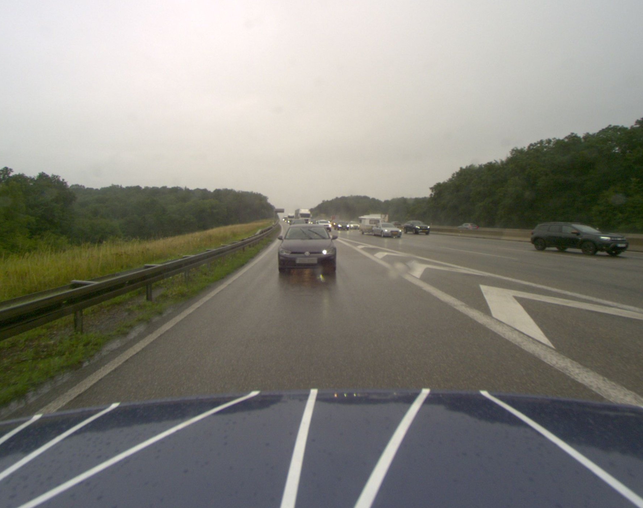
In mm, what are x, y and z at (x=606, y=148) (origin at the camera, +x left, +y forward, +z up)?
(-57267, 66274, 21470)

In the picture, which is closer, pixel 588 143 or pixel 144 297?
pixel 144 297

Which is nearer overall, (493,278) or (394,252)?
(493,278)

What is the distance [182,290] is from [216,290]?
0.78m

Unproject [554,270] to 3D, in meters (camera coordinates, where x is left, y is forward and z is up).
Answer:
(-7.76, 11.32, -0.50)

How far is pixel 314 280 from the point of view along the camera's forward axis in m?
9.37

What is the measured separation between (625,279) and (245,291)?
10.6 m

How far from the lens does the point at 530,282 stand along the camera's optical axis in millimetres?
8921

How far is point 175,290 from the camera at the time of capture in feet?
25.2

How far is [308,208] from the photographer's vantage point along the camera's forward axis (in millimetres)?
75105

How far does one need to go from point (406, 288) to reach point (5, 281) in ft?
31.6

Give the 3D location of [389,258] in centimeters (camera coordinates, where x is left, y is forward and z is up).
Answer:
(-283, 1411, -16)

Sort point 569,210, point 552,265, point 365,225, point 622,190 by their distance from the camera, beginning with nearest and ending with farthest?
point 552,265 < point 365,225 < point 622,190 < point 569,210

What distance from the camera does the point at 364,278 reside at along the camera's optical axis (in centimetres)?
955

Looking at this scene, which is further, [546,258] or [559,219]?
[559,219]

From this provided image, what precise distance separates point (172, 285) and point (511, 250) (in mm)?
18739

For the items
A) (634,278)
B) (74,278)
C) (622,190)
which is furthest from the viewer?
(622,190)

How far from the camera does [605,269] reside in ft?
39.4

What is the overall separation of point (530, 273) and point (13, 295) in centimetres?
1358

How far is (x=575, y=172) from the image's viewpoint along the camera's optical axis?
248 ft

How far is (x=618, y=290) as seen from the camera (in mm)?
8143

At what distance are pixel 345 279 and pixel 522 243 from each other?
15.9 meters

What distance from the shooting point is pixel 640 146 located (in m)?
63.0
